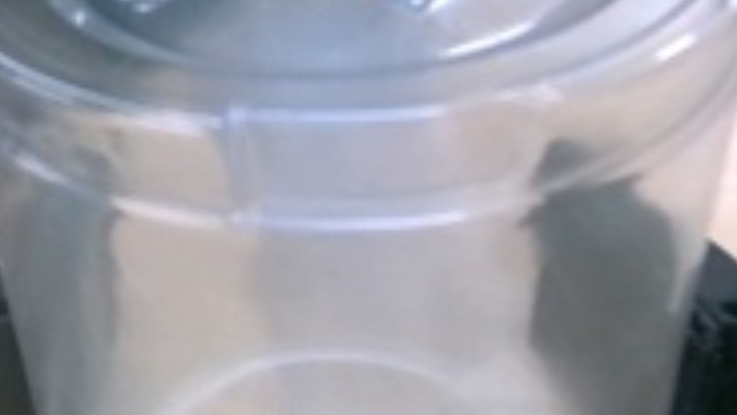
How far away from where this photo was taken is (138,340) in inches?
2.50

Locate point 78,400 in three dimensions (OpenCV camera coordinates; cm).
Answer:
(-2.4, 1.6, 7.0)

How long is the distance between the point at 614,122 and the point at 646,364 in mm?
25

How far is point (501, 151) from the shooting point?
5.7cm

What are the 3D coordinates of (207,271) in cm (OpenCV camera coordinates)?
(-1.1, 0.4, 5.9)

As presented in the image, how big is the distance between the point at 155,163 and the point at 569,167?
2.7 centimetres

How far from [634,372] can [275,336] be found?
0.101 feet

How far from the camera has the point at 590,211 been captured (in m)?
0.063

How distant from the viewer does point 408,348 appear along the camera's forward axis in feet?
0.210

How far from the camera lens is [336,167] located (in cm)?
5.5

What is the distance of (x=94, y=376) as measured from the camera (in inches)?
2.64

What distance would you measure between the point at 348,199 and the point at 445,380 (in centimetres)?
1.8

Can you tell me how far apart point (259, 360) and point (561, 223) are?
0.023 meters

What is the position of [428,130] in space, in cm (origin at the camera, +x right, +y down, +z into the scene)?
(0.4, -0.5, 5.5)

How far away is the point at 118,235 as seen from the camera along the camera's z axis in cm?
5.9

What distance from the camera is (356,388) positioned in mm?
65

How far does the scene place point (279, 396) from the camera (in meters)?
0.065
